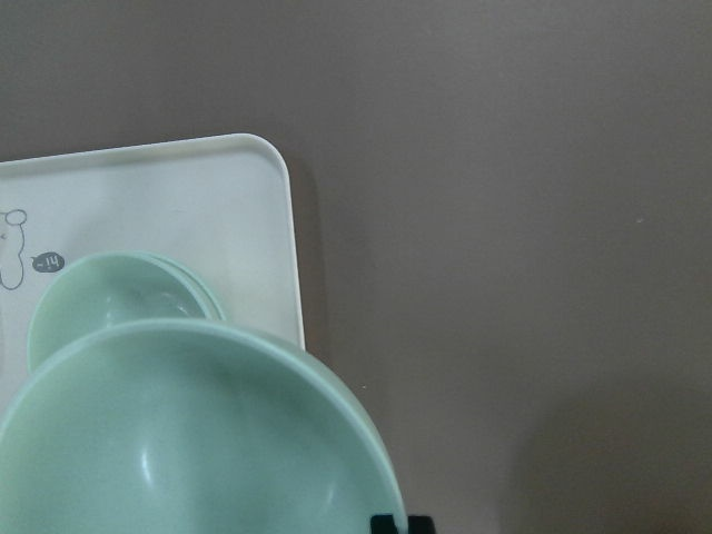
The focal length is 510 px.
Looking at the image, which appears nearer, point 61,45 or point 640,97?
point 640,97

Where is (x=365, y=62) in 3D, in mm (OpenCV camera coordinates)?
(6, -141, 359)

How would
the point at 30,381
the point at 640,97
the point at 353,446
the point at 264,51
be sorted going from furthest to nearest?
the point at 264,51 > the point at 640,97 > the point at 353,446 > the point at 30,381

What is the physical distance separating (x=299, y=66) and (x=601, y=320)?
273mm

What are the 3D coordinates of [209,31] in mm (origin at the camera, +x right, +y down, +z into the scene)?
(-108, -170, 374)

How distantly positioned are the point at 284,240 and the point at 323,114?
0.310 feet

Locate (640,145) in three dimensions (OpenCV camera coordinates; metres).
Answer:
(0.185, -0.079, 0.337)

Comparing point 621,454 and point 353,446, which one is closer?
point 353,446

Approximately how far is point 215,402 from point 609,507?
292mm

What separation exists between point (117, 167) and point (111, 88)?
0.06 metres

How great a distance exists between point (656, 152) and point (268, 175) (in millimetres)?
262

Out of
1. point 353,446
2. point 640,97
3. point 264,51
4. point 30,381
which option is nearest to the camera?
point 30,381

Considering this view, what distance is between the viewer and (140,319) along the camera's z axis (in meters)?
0.37

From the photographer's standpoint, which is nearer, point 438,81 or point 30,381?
point 30,381

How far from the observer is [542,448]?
14.02 inches

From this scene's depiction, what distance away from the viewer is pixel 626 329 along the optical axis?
1.128ft

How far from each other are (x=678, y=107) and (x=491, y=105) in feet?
0.39

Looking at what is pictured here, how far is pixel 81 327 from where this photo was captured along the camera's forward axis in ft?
1.17

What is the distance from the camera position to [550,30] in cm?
34.1

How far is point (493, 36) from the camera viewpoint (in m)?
0.35

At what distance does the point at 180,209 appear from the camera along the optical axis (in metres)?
0.38

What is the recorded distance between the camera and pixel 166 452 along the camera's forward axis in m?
0.21

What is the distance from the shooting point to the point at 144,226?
0.39 m
